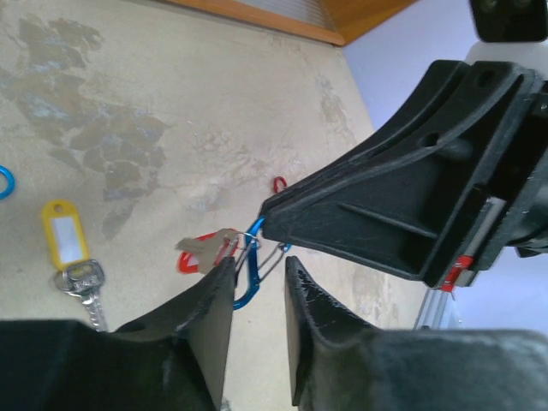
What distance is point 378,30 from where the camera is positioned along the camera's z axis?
637 mm

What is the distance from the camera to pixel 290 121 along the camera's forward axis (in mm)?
453

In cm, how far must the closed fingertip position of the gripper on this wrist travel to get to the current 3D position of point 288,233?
1.9

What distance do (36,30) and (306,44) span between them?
1.330ft

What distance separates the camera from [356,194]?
0.490ft

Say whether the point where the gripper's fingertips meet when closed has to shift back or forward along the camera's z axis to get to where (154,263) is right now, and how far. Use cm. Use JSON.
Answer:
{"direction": "forward", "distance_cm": 11.0}

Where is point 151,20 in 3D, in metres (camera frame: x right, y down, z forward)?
(-0.122, -0.179, 0.315)

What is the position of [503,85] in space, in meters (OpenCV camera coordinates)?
(0.088, -0.048, 0.128)

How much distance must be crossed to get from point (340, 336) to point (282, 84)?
0.46m

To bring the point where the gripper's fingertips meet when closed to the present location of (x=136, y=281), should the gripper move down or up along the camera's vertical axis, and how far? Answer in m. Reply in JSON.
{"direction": "down", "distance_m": 0.029}

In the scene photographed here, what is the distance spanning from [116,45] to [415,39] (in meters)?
0.54

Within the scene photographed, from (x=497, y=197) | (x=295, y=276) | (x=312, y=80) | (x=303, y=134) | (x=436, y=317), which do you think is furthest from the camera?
(x=436, y=317)

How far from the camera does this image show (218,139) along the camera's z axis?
343 mm

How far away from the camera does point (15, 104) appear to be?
21.4 centimetres

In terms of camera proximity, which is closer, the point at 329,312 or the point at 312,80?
the point at 329,312

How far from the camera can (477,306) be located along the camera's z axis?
2.442ft

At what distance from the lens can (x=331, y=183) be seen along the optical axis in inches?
5.74

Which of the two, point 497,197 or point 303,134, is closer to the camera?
point 497,197

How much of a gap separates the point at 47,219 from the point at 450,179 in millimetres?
232

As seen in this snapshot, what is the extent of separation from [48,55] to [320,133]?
14.00 inches

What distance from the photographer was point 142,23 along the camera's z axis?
306 mm

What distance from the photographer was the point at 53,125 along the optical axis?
0.23 metres

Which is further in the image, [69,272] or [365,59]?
[365,59]

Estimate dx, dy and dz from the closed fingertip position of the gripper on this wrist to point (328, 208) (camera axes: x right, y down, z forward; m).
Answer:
(0.031, -0.025, 0.002)

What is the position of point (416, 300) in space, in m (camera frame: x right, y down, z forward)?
(0.259, 0.174, 0.622)

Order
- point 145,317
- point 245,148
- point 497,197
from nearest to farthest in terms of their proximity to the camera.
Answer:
point 145,317 → point 497,197 → point 245,148

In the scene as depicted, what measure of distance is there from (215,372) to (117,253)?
0.18 m
